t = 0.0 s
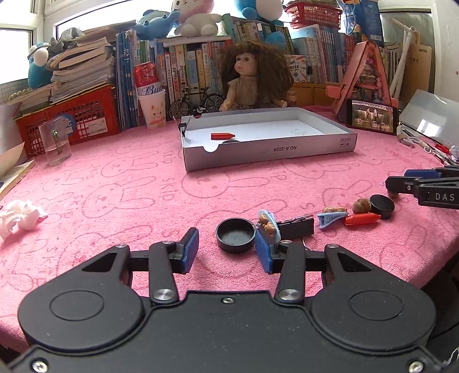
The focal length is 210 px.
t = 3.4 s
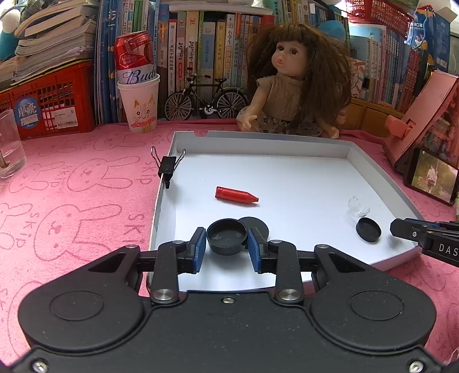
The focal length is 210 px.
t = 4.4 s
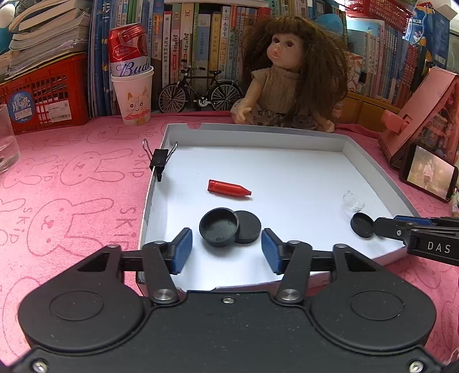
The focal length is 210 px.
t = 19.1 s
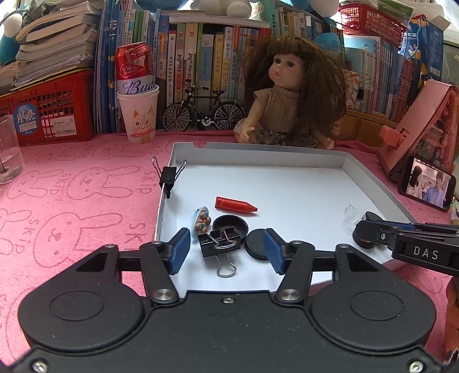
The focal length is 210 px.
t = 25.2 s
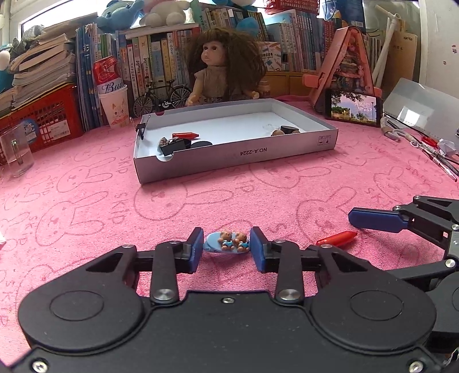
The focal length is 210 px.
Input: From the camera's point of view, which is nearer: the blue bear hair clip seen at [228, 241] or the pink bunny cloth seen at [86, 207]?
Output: the blue bear hair clip
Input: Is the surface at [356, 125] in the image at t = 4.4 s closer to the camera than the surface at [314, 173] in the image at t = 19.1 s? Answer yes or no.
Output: no
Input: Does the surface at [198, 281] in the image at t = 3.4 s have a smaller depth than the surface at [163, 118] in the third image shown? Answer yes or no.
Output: yes
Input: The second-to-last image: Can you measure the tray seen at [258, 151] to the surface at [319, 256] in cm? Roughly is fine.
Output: 25cm
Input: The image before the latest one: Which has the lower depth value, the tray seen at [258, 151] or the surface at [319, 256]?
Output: the surface at [319, 256]
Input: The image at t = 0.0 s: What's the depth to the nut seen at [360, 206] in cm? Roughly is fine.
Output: 19cm
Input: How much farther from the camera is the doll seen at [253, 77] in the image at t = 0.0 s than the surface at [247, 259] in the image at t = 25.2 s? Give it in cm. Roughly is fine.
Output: 37cm
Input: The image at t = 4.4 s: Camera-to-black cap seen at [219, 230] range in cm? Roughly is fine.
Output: 18cm
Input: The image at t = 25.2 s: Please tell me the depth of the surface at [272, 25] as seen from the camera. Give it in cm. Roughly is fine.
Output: 55cm
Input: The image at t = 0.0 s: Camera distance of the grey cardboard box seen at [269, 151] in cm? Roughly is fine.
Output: 31cm
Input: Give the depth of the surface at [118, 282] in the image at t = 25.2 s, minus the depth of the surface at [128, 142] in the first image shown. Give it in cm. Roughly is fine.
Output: -40cm
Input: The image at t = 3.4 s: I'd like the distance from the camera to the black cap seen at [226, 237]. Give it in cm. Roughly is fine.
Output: 17cm
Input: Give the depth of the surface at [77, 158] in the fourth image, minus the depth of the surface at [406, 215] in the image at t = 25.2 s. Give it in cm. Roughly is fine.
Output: 18cm
